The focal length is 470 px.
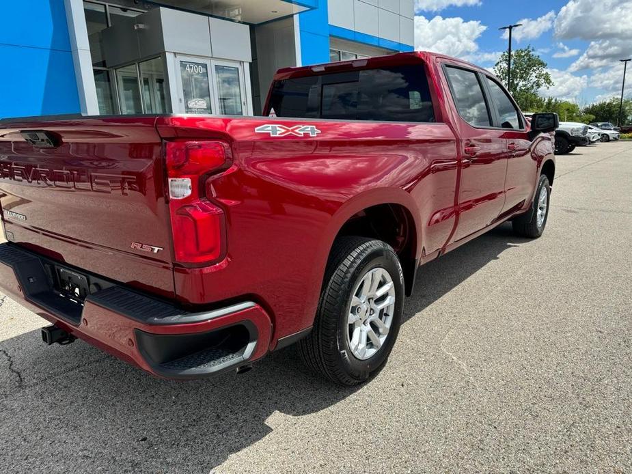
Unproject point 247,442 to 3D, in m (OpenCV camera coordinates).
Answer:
(-0.33, 1.00, 2.32)

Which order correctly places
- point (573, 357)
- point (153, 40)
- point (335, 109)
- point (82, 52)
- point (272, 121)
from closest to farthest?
point (272, 121)
point (573, 357)
point (335, 109)
point (82, 52)
point (153, 40)

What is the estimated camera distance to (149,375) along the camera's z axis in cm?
292

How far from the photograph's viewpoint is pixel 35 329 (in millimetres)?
3666

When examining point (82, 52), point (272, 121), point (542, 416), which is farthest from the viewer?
point (82, 52)

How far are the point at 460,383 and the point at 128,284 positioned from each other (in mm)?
1907

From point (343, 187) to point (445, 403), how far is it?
1301 mm

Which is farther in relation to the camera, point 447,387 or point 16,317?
point 16,317

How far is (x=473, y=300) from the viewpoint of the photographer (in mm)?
4031

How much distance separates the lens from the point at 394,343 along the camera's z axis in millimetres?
2998

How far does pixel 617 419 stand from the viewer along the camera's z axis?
7.84 feet

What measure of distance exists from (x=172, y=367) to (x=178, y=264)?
41 cm

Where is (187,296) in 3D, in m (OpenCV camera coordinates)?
(-0.51, 0.23, 1.87)

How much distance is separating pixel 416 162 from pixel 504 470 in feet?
5.72

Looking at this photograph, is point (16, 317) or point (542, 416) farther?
point (16, 317)

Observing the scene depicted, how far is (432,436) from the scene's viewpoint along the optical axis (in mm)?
2305

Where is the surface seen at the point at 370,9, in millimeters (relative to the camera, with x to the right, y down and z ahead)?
(2015, -8402, 17484)

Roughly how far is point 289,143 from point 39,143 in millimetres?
1218

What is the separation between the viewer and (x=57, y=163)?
7.31 feet

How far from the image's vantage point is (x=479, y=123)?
398 cm

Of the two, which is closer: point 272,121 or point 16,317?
point 272,121

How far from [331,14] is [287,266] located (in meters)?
15.5

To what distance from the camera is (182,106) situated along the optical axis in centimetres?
1088
